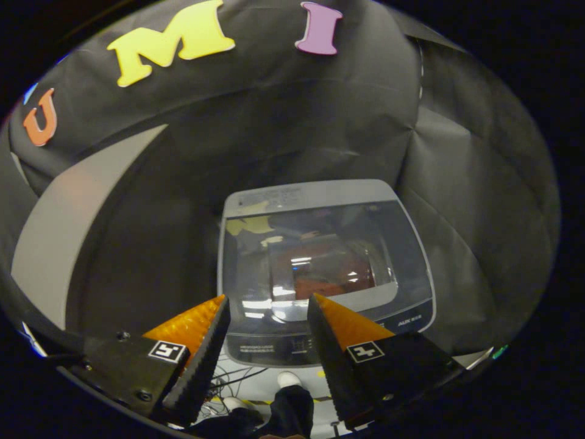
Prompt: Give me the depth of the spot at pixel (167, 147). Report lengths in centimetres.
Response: 23.9

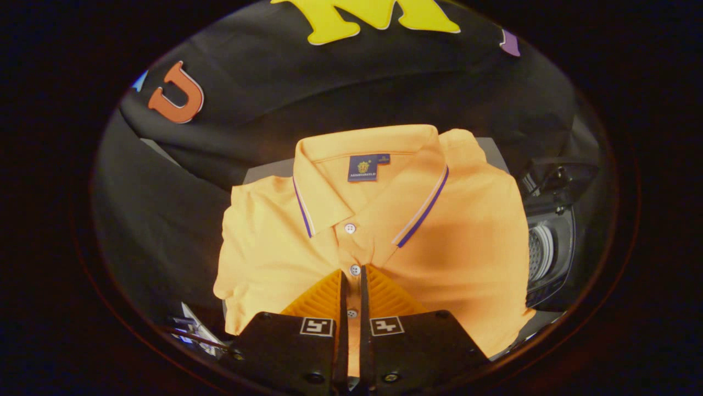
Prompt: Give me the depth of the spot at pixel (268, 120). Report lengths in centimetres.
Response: 48.4

